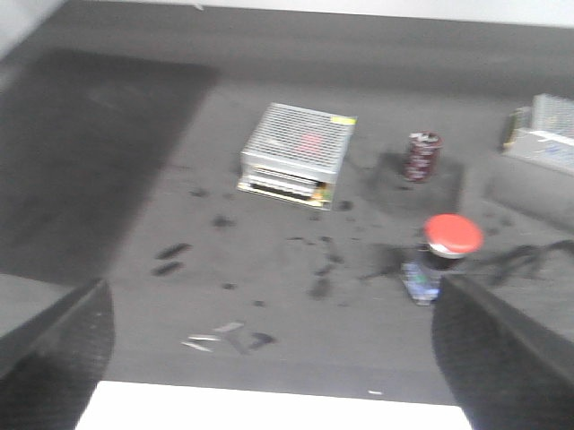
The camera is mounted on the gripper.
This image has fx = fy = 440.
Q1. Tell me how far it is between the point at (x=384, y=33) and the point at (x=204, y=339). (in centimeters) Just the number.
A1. 65.3

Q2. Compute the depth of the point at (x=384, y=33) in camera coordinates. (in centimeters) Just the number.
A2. 79.7

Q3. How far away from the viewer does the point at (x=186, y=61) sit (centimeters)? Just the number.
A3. 69.3

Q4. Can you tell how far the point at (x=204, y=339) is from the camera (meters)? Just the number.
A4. 0.349

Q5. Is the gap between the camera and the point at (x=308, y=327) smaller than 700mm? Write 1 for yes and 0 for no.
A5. 1

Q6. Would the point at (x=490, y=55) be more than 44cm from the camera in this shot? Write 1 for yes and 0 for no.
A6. 1

